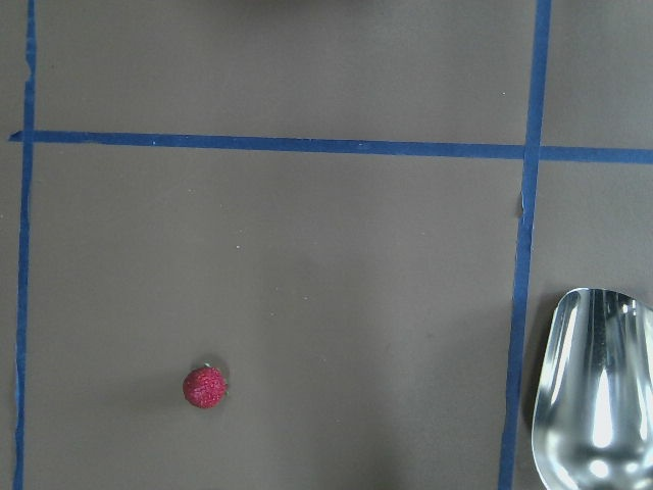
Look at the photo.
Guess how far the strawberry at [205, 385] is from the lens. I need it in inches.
14.0

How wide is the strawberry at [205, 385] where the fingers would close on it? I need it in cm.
3.1

